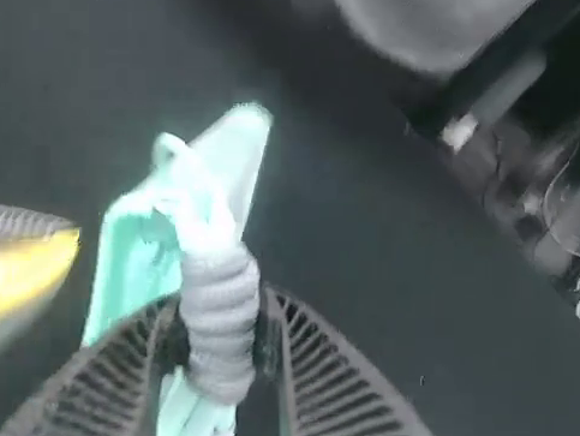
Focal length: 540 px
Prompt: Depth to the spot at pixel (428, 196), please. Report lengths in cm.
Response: 46.9 cm

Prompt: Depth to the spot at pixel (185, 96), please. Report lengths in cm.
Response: 42.1 cm

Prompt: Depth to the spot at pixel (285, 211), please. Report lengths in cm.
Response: 41.1 cm

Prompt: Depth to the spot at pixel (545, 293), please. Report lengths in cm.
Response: 47.1 cm

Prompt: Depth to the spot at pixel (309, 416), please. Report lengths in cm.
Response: 8.9 cm

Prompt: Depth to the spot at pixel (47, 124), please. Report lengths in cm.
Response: 37.0 cm

